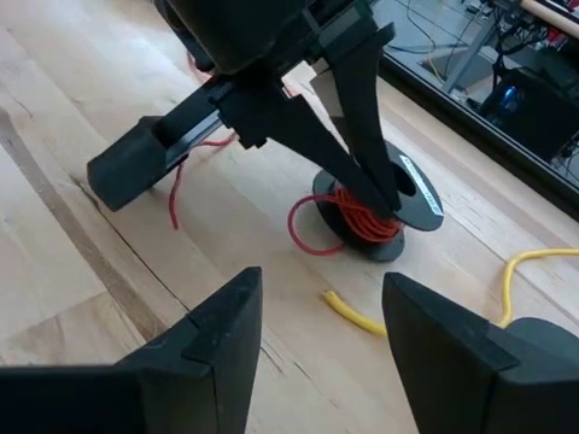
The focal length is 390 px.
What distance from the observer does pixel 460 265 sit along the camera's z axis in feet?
0.799

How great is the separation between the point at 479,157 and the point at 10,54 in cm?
37.8

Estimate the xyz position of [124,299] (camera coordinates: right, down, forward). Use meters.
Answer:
(-0.064, 0.032, 0.152)

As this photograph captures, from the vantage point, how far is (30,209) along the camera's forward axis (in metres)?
0.164

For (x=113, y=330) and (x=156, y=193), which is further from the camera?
(x=156, y=193)

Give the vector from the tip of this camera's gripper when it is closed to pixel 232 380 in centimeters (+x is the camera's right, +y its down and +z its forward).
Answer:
(-2.1, 1.1, -3.8)

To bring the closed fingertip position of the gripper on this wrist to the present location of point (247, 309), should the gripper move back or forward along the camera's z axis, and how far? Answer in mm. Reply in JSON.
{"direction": "back", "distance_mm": 28}

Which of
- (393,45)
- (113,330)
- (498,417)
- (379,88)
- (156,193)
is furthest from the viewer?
(393,45)

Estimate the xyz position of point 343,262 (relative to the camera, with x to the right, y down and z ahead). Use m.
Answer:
(0.029, 0.024, 0.209)

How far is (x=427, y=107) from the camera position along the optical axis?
15.96 inches

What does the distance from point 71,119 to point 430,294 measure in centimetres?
20.6

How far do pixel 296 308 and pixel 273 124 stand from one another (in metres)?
0.082

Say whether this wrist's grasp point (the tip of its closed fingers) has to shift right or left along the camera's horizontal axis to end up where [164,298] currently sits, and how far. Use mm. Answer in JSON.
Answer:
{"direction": "left", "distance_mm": 61}

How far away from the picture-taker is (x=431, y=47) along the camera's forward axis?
3462 millimetres

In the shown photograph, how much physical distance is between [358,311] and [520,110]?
2.362 meters

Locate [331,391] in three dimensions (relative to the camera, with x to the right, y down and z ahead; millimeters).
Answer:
(17, 70, 155)

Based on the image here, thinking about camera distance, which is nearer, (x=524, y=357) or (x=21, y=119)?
(x=524, y=357)

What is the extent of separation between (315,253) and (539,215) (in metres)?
0.239

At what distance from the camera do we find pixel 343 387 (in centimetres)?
15.9

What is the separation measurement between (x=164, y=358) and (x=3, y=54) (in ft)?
0.834

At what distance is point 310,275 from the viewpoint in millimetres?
194

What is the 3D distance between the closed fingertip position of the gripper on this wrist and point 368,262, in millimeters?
113

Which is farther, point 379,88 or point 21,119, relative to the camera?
point 379,88

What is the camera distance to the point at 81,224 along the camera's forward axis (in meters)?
0.168

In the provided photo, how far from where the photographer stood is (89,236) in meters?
0.166

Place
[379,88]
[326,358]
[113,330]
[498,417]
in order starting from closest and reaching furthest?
[498,417]
[113,330]
[326,358]
[379,88]

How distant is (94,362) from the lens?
133 mm
